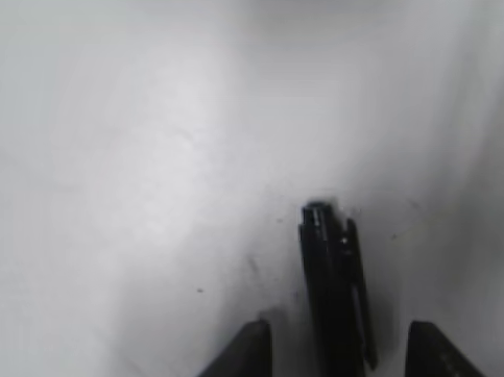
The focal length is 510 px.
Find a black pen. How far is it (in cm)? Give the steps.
Pixel: (330, 246)
Edge pixels: (317, 350), (372, 342)
Apparent span = sqrt((372 - 317)^2 + (350 - 342)^2) = 56 px
Real span: about 1.6 cm
Distance = focal length * real span / apparent span = 510 * 1.6 / 56 = 14.6 cm
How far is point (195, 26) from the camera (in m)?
0.127
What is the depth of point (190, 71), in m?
0.128
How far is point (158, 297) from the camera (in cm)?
13.8
